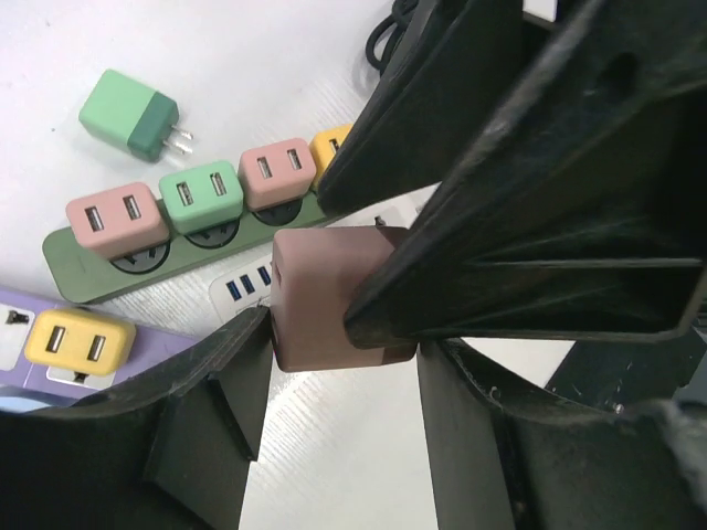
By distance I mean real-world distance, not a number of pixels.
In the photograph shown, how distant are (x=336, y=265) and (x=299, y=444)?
0.235m

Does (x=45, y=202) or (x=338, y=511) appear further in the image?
(x=338, y=511)

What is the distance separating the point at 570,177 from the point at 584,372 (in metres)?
0.382

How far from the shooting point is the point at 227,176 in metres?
0.234

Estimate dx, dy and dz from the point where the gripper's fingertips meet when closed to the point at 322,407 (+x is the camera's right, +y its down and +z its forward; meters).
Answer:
(-0.022, 0.086, 0.169)

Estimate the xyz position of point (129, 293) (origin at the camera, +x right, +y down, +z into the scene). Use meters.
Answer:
(-0.150, 0.016, 0.283)

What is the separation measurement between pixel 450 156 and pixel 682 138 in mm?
85

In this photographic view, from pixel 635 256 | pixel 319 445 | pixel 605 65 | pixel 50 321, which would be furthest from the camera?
pixel 319 445

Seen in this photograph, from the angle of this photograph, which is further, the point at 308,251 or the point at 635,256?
the point at 308,251

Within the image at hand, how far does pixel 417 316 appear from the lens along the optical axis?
0.349ft

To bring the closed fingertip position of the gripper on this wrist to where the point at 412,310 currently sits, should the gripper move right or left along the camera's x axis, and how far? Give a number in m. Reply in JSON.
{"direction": "right", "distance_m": 0.018}

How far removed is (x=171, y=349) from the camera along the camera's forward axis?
0.262 metres

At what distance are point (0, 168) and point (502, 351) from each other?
387 millimetres

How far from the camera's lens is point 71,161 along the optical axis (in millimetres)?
278

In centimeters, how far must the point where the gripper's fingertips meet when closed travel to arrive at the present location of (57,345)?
15.2

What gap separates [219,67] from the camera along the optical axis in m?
0.314

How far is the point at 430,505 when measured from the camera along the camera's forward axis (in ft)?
1.119

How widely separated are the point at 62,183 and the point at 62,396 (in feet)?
0.439

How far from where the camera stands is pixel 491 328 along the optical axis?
0.357ft

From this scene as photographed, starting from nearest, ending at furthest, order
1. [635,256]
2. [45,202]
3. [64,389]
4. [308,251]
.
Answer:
[635,256]
[308,251]
[64,389]
[45,202]

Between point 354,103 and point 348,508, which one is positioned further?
point 354,103

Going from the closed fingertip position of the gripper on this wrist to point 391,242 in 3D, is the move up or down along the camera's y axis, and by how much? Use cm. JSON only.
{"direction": "up", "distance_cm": 2.4}

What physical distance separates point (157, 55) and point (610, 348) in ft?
1.505

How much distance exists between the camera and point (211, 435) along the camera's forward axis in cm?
8.7

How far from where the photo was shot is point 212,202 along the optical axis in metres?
0.230

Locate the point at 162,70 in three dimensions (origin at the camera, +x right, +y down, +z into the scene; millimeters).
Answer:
(-137, -140, 301)

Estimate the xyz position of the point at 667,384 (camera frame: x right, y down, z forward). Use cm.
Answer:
(31.4, 11.7, 43.3)
